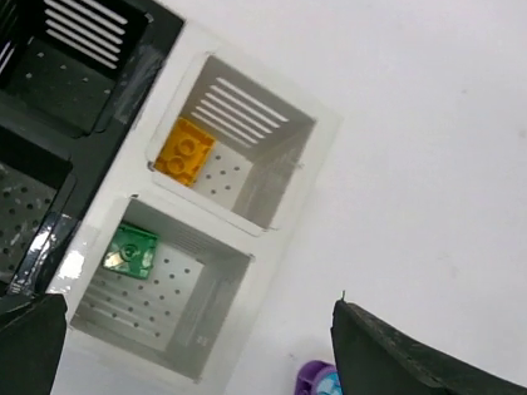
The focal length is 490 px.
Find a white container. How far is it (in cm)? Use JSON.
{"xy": [175, 330], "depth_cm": 36.5}
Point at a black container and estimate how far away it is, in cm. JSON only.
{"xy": [30, 136], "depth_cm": 24.4}
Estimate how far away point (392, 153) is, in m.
0.46
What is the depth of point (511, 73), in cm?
50.8
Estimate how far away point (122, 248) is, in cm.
34.8
